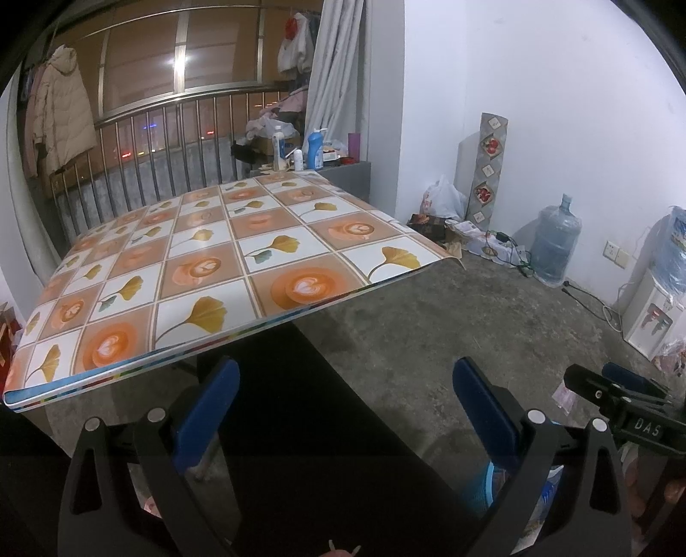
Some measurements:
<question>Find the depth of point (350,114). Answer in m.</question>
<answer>~1.330 m</answer>
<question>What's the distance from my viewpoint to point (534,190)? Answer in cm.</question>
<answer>~107.8 cm</answer>
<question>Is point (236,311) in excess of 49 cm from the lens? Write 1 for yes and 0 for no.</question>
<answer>0</answer>
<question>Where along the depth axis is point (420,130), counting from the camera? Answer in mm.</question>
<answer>~1195 mm</answer>
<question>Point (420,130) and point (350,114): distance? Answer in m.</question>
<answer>~0.436 m</answer>
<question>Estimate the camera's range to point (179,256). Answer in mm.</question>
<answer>~288 mm</answer>
